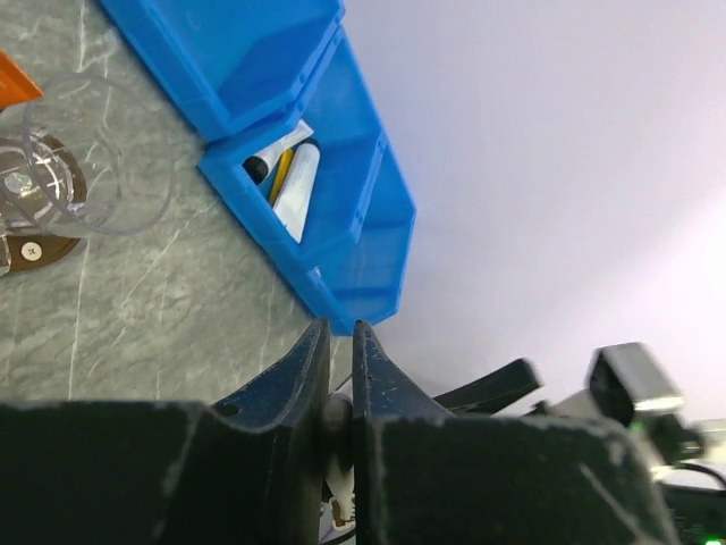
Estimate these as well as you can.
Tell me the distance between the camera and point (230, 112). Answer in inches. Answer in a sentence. It's roughly 16.4 inches from the lens.
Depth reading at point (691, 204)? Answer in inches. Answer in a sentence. Point (691, 204) sits about 22.8 inches away.
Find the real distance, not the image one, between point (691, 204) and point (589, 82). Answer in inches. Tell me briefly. Best guess: 8.3 inches.
